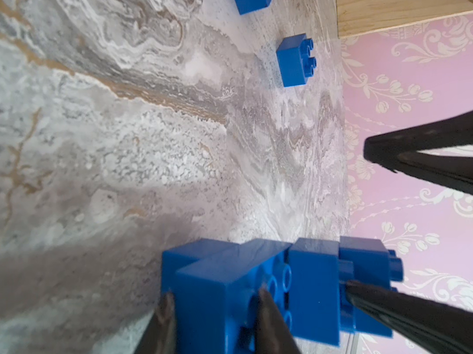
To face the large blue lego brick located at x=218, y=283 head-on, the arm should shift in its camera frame up.
